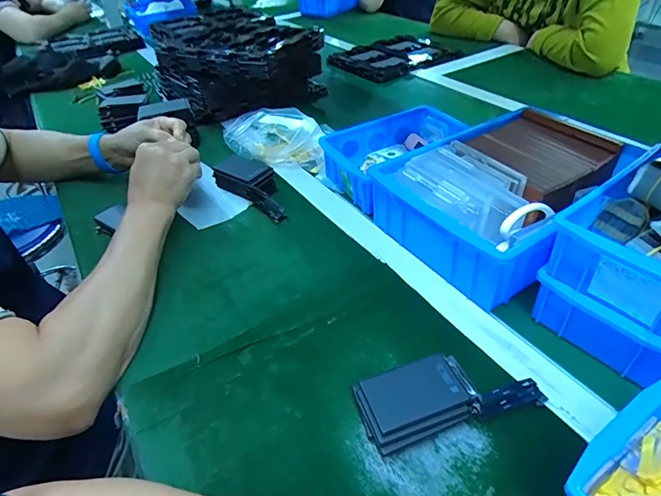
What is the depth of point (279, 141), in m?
0.64
